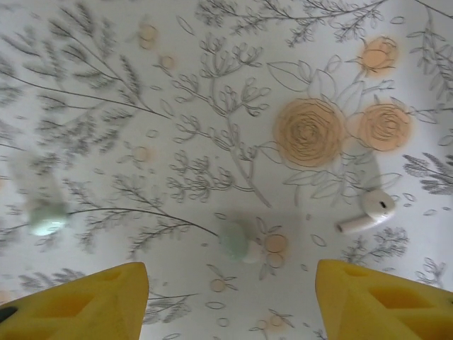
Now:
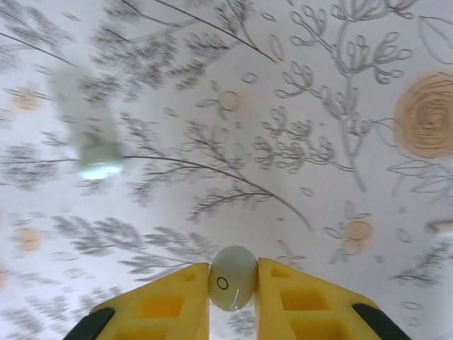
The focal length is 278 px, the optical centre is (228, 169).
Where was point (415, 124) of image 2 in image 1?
[292, 141]
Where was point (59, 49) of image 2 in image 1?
[14, 141]
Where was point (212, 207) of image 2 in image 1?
[145, 243]
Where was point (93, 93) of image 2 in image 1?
[41, 168]
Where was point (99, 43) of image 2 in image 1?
[41, 131]
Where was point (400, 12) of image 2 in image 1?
[251, 63]
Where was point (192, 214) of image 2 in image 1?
[131, 252]
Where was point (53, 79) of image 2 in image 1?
[11, 163]
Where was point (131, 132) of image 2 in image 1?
[72, 192]
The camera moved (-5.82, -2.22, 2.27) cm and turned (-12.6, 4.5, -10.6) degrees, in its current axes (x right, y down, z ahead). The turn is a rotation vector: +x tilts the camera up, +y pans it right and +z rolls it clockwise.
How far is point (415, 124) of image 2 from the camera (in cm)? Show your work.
Match in image 1: (292, 141)
Lens distortion: small
With the camera's turn undone = (292, 141) rotated by (12.6, -4.5, 10.6) degrees = (282, 89)
Shift in x = 282 − 415 = -133 px
Pixels from centre = 282 − 228 = 54 px
Depth = (focal length × move right − pixels from centre × move ahead) ÷ shift = (278 × (-5.82) − 54 × 2.27) ÷ (-133) = (-1617.96 − 122.58) ÷ (-133) = -1740.54 ÷ (-133) = 13.1 cm
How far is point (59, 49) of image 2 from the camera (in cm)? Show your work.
Match in image 1: (14, 141)
Lens distortion: small
With the camera's turn undone = (14, 141) rotated by (12.6, -4.5, 10.6) degrees = (-23, 25)
Shift in x = -23 − 59 = -82 px
Pixels from centre = -23 − 228 = -251 px
Depth = (focal length × move right − pixels from centre × move ahead) ÷ shift = (278 × (-5.82) − (-251) × 2.27) ÷ (-82) = (-1617.96 − (-569.77)) ÷ (-82) = -1048.19 ÷ (-82) = 12.8 cm
